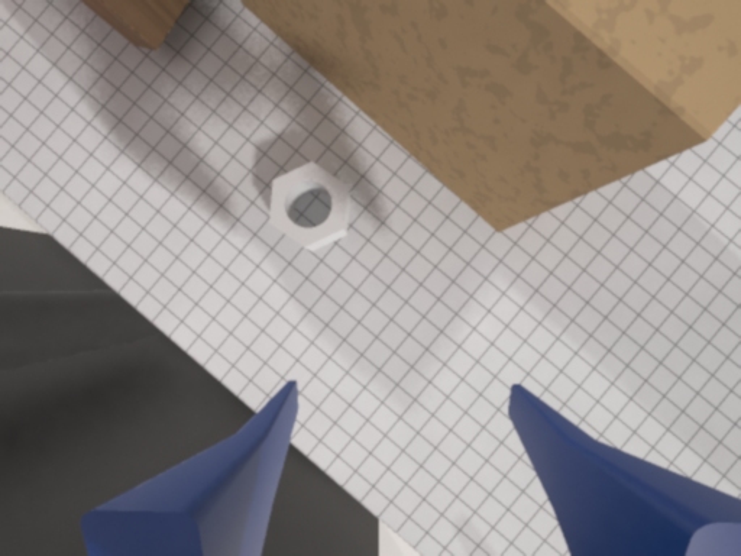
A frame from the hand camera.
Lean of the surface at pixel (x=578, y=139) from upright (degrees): 0°
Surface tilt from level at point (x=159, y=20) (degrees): 59°
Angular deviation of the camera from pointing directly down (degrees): 2°
